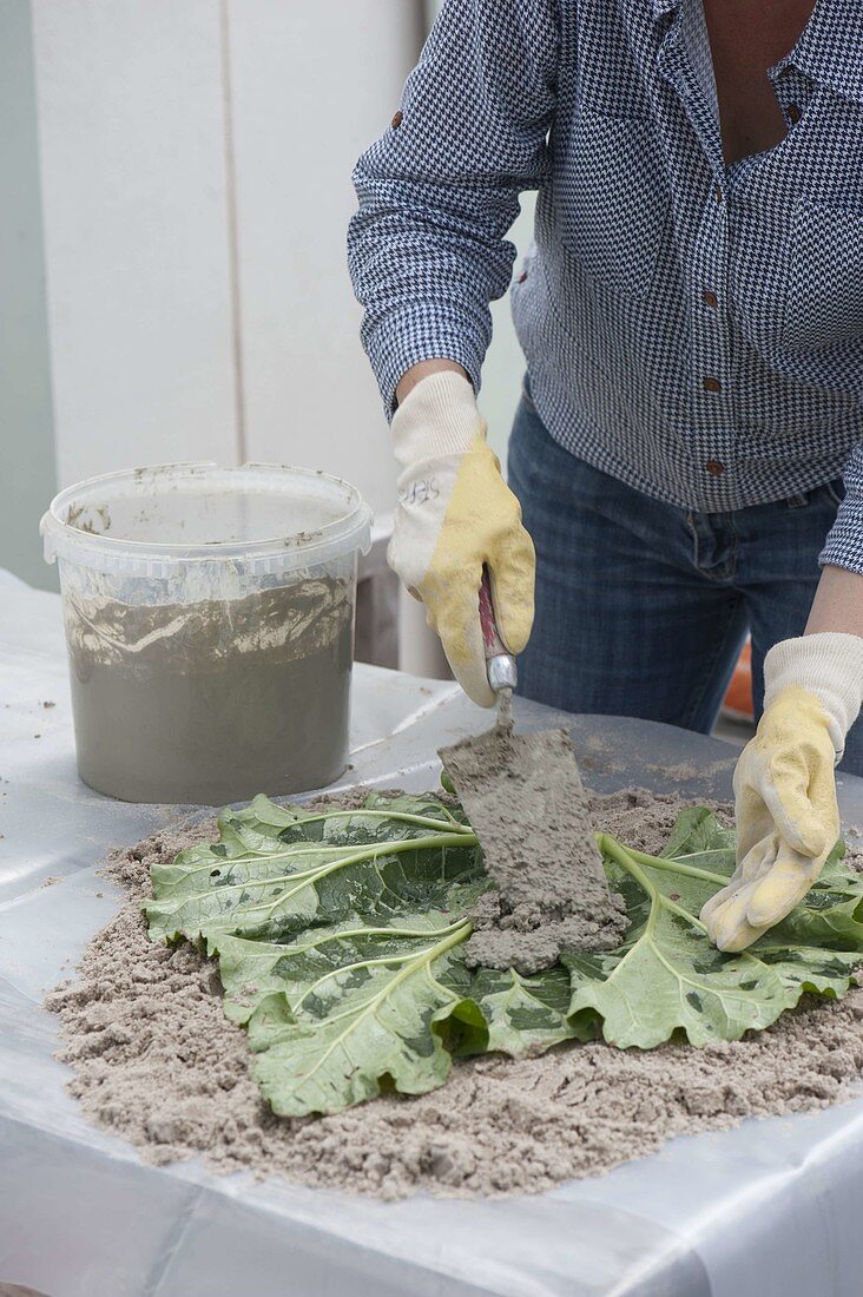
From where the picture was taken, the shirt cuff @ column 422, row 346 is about 1.4 meters away.
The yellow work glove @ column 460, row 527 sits 1.4 meters from the camera.
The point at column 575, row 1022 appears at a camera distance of 1.2 meters.
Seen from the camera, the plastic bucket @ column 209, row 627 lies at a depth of 1.4 meters.
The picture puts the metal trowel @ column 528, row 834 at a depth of 1.3 meters.
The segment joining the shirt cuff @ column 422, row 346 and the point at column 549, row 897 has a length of 0.4 meters.
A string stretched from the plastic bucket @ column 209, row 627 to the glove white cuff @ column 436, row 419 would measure 0.2 meters.
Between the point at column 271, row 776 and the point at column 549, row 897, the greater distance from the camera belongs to the point at column 271, row 776.
